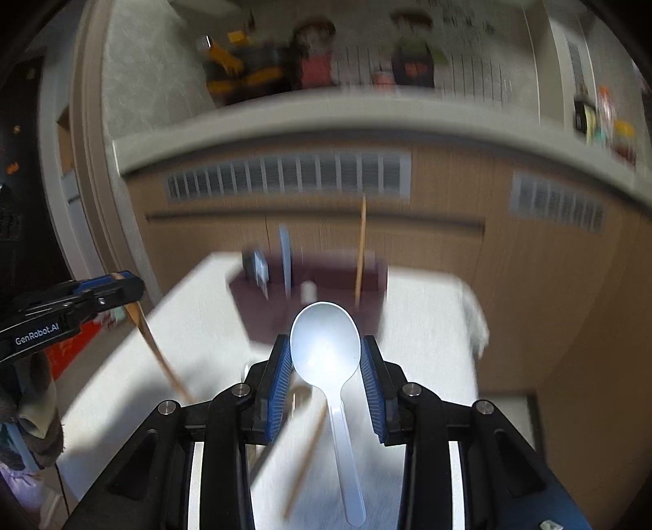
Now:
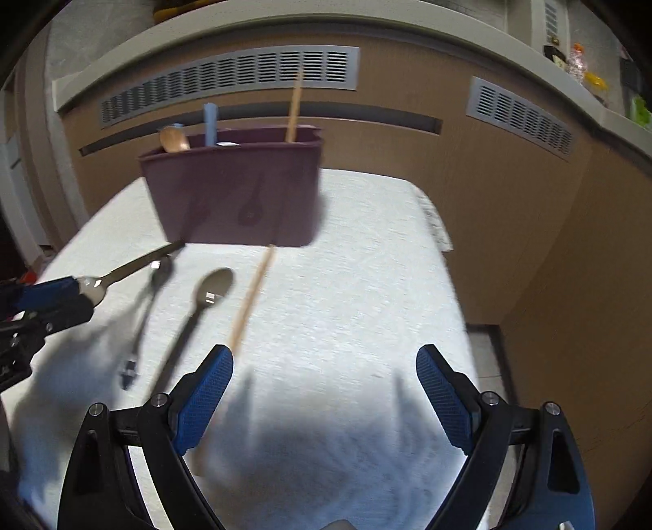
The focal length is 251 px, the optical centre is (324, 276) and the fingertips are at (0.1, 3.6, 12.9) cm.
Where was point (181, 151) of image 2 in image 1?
[264, 282]
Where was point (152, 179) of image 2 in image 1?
[238, 297]
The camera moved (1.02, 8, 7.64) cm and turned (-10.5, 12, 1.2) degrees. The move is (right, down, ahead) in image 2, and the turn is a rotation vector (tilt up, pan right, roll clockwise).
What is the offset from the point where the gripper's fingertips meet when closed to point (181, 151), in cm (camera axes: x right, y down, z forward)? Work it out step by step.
In image 1: (264, 282)
Lens distortion: too large to triangulate
Depth by eye ≈ 17.1 cm
Right of the camera ≈ -12.3 cm
Down from the camera ≈ -10.7 cm
Offset = (right, down, depth) - fingertips = (-12.3, -10.7, 17.1) - (0.1, 3.6, 12.9) = (-12.4, -14.3, 4.2) cm
If I closed now, would that point be between the fingertips? no
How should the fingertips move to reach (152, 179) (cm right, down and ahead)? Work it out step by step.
In image 1: (238, 297)
Lens distortion: too large to triangulate
Depth by eye ≈ 18.9 cm
Right of the camera ≈ -16.8 cm
Down from the camera ≈ -9.4 cm
Offset = (right, down, depth) - fingertips = (-16.8, -9.4, 18.9) - (0.1, 3.6, 12.9) = (-16.9, -13.0, 6.0) cm
If I closed now, would that point be between the fingertips? no
